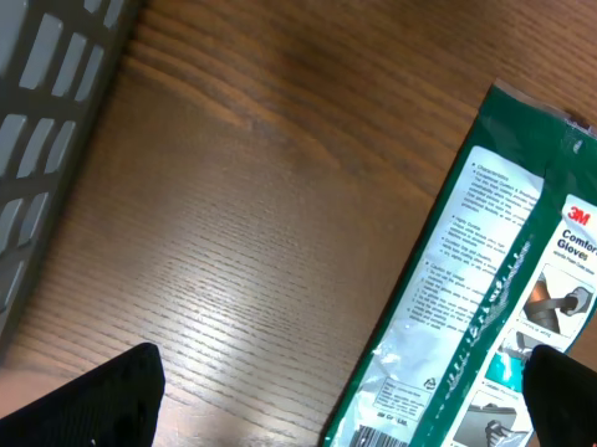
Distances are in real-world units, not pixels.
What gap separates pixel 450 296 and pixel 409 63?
147 millimetres

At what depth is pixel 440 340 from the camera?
9.89 inches

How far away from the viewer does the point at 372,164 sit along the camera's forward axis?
24.8 centimetres

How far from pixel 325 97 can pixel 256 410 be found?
0.21 meters

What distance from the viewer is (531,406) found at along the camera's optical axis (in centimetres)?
8.2

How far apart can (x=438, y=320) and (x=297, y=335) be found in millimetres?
91

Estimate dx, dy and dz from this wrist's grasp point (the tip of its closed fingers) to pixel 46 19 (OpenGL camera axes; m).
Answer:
(-0.096, 0.105, -0.055)

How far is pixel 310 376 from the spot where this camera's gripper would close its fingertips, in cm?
18.4

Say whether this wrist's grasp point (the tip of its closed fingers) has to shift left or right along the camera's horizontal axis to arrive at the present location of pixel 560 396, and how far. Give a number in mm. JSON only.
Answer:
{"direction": "right", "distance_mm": 40}

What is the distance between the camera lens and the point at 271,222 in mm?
252

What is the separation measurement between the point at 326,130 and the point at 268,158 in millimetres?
39

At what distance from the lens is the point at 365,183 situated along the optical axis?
0.819ft

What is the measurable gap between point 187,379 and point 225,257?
84 millimetres

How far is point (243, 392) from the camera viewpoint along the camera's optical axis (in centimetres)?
26.7

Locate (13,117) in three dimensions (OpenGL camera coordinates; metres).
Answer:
(-0.099, 0.037, -0.151)

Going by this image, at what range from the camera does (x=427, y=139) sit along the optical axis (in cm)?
24.6

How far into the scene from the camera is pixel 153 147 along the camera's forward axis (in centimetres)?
24.6

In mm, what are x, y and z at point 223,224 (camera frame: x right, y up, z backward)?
(-45, 0, -252)

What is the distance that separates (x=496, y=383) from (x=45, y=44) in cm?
29.5

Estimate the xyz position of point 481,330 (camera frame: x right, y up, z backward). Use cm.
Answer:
(11.8, -6.9, -24.9)

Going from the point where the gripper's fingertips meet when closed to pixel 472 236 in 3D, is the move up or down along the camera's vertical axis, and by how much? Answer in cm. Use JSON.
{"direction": "up", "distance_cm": 2.6}

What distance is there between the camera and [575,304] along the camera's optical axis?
0.25m
